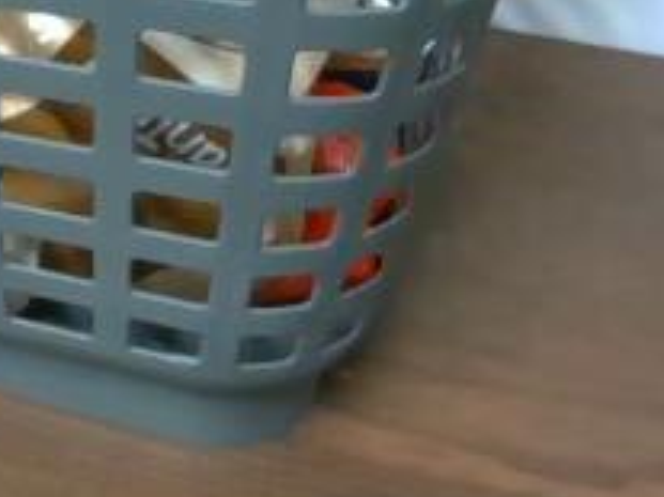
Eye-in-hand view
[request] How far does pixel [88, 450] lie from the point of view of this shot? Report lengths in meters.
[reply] Estimated at 0.32 meters.
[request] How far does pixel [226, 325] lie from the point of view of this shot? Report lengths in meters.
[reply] Estimated at 0.28 meters.
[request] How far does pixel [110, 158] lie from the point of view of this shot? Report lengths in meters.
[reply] Estimated at 0.24 meters.
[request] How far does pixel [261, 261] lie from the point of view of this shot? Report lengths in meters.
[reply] Estimated at 0.26 meters.
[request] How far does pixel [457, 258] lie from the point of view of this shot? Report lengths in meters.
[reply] Estimated at 0.43 meters.
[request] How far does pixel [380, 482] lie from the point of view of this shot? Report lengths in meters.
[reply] Estimated at 0.33 meters.
